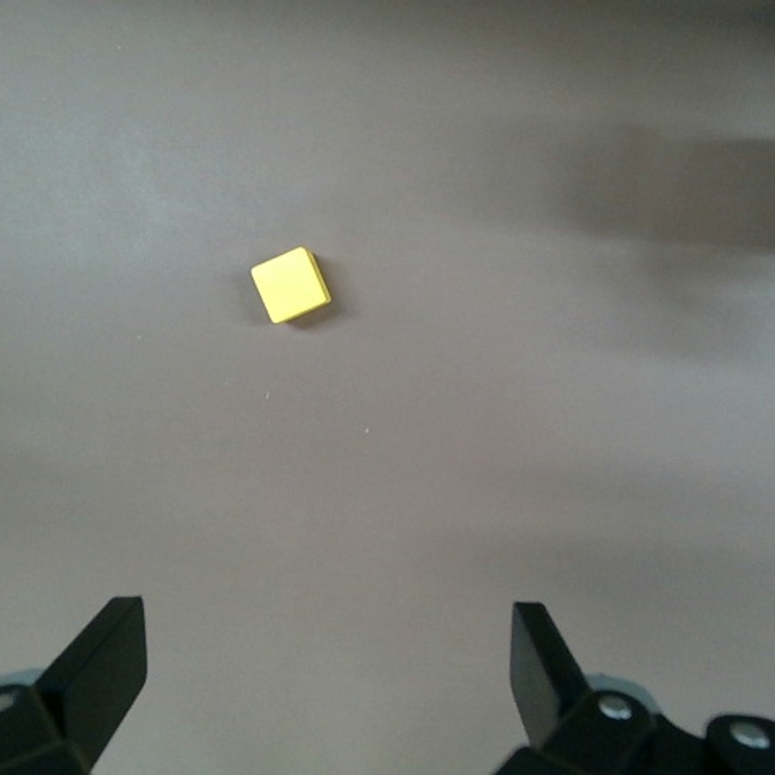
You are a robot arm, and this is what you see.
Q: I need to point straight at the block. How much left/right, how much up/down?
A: left 5.4 cm, then up 10.5 cm
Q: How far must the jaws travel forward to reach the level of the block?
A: about 36.8 cm
